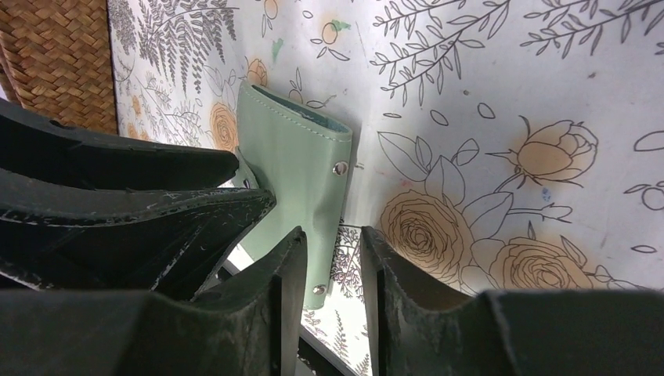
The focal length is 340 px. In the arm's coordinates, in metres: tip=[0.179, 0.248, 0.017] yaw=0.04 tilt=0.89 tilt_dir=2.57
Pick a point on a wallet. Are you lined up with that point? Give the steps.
Wallet: pixel (294, 149)
Going straight down, the gripper lands at: (353, 223)
Offset right in the image ≈ -0.023 m
Offset up in the image ≈ 0.035 m
Image right, in the arm's axes = (cos(yaw), sin(yaw)) = (cos(0.04), sin(0.04)) = (0.999, 0.040)
Image up, in the arm's axes = (-sin(yaw), cos(yaw)) = (-0.040, 0.999)
Move = offset right · image right + offset up · image up = -0.023 · (0.999, 0.040) + 0.035 · (-0.040, 0.999) = (-0.024, 0.034) m
New position = tip + move = (0.179, 0.248) + (-0.024, 0.034) = (0.155, 0.282) m
Distance to move = √((-0.024)² + 0.034²) = 0.042 m
Lined up (within 0.02 m)? 0.042 ≥ 0.02, so no
